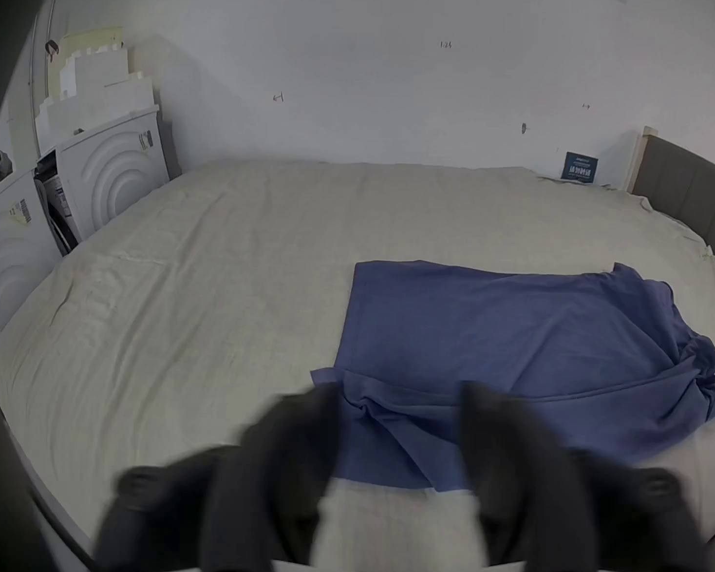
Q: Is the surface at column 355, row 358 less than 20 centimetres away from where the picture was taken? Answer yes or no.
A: no
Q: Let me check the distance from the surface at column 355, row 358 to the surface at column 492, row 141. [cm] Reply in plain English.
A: Estimated: 100 centimetres.
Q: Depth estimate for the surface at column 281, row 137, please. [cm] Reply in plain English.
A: About 103 centimetres.
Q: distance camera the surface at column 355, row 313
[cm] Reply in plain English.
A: Maybe 37 centimetres.
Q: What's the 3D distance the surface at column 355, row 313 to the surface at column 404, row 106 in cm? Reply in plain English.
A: My estimate is 88 centimetres.
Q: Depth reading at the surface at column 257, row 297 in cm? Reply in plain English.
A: I'd say 40 centimetres.
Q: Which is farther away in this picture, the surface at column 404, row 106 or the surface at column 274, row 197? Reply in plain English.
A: I think the surface at column 404, row 106.
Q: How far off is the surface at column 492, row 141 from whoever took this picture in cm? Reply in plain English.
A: 88 centimetres.
